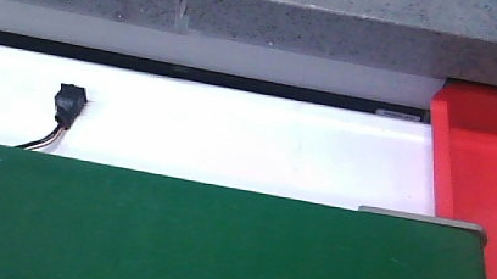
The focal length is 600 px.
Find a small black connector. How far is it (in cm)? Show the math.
Location: (71, 98)
Edges: (58, 122), (77, 87)
Size in the image = √((77 − 58)² + (122 − 87)²) = 40 px
Actual size ≈ 3.5 cm
Depth = focal length × actual size ÷ size in the image = 600 × 3.5 ÷ 40 = 52.5 cm
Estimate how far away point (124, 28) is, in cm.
51.0
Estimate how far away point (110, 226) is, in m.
0.34
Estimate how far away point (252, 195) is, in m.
0.37
